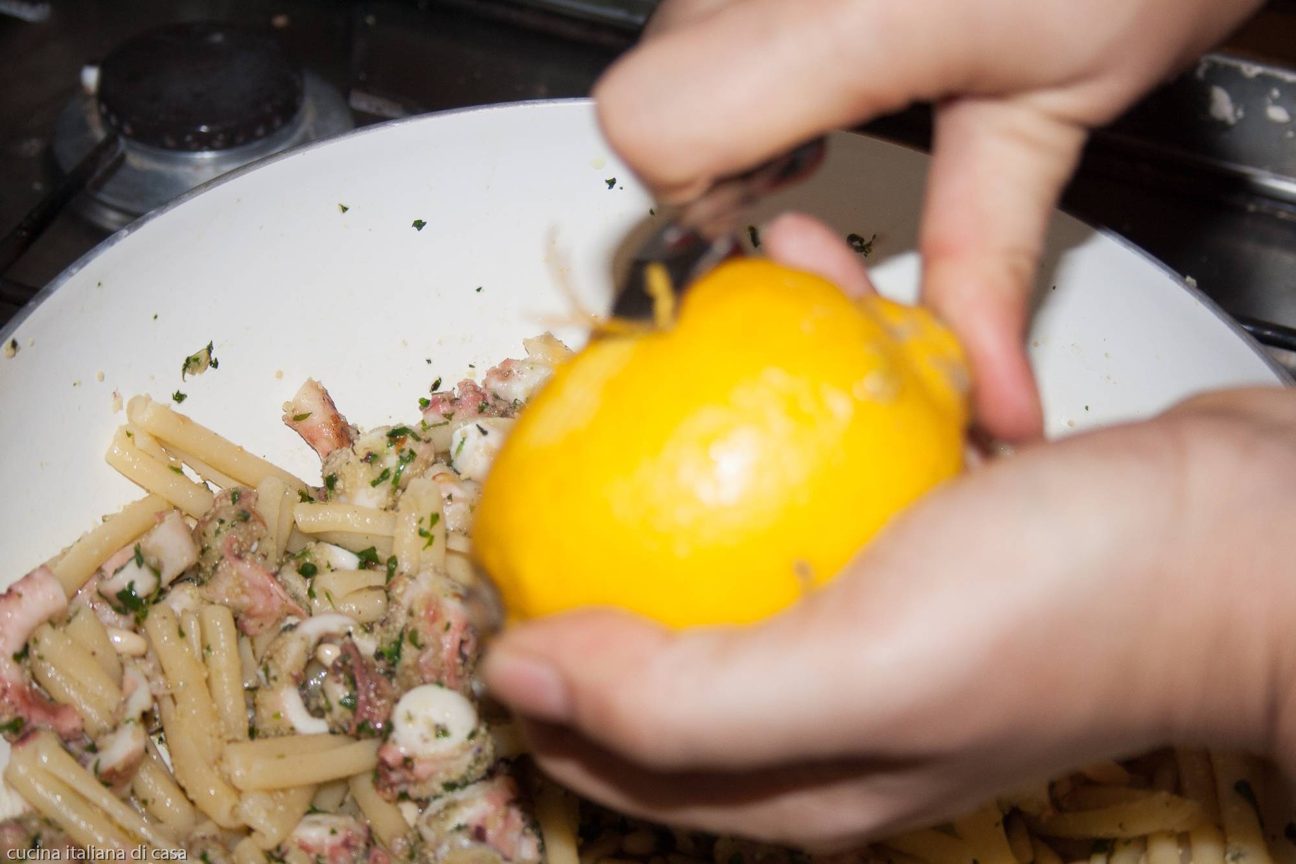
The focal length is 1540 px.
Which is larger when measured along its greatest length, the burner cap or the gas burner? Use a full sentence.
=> Comparing the burner cap with the gas burner by longest dimension, the larger is the gas burner.
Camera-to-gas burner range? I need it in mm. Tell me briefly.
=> The depth of the gas burner is 440mm.
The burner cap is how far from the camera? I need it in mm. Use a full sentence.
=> From the viewpoint of this photo, the burner cap is 449mm away.
